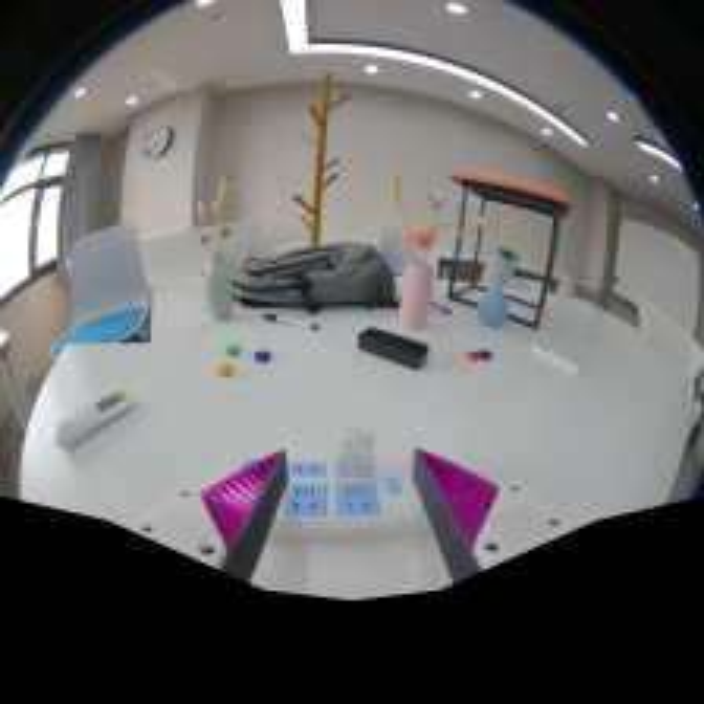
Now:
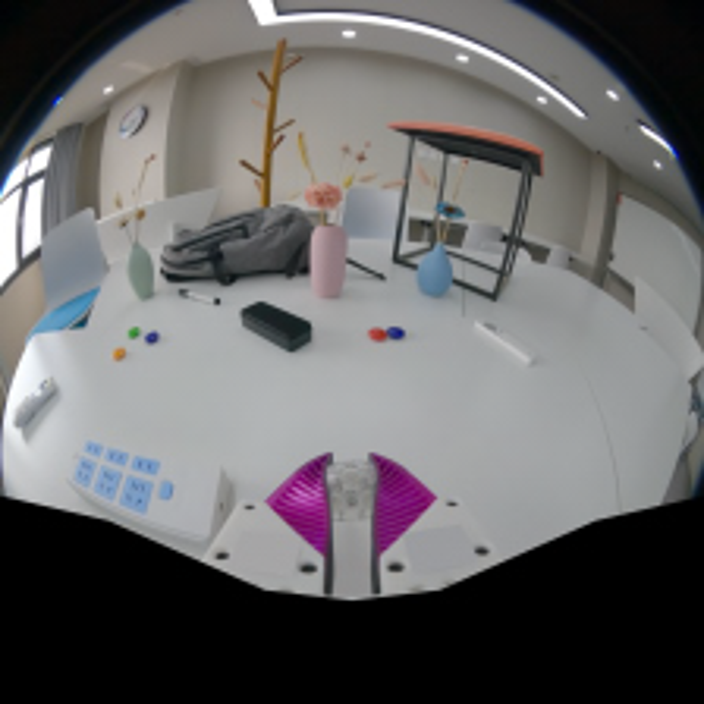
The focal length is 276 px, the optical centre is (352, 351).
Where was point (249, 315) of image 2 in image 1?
[367, 338]
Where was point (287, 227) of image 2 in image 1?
[368, 263]
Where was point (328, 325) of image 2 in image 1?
[430, 349]
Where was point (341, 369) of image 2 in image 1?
[460, 381]
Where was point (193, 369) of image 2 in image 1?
[330, 384]
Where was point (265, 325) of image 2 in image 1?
[390, 347]
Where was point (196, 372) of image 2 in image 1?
[336, 387]
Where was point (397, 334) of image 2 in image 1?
[486, 355]
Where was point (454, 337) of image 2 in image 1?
[522, 357]
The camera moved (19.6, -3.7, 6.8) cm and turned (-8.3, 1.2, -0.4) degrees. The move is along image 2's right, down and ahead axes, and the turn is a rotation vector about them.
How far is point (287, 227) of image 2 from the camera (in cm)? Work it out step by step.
Match in image 1: (368, 263)
Lens distortion: too large to triangulate
Depth by eye: about 63.6 cm
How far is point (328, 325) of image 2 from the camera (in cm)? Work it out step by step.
Match in image 1: (430, 349)
Lens distortion: small
With the camera's turn undone = (430, 349) rotated by (8.3, -1.2, 0.4) degrees = (425, 309)
Disparity in x = 425 - 328 = 97 px
Pixels from centre = 425 - 352 = 73 px
Depth = (focal length * move right - pixels from centre * move ahead) / disparity = (276 * 19.6 - 73 * 6.8) / 97 = (5409.6 - 496.4) / 97 = 4913.2 / 97 = 50.7 cm
